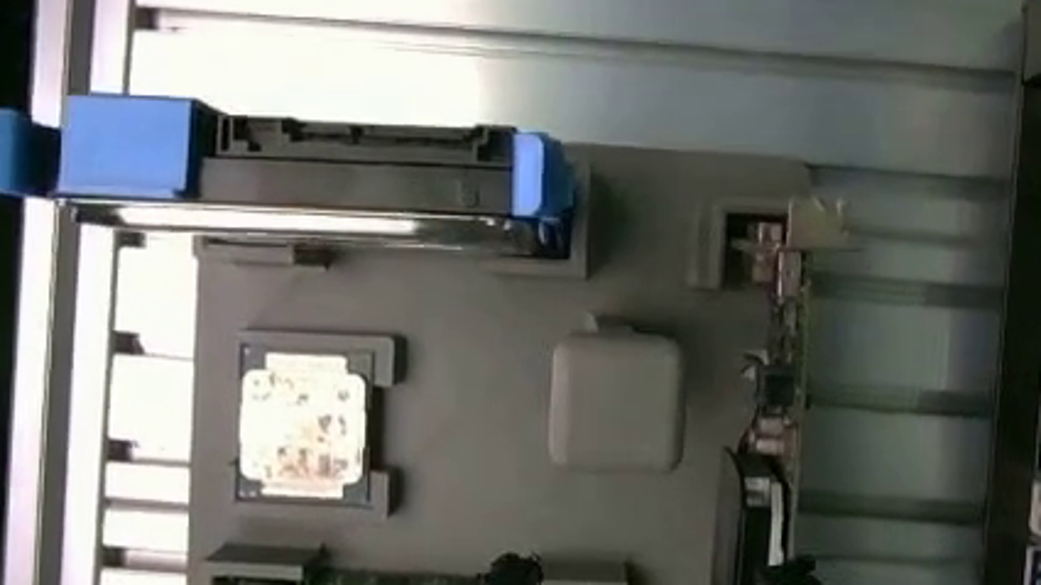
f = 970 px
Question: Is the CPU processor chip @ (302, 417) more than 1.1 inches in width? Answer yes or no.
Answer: Yes

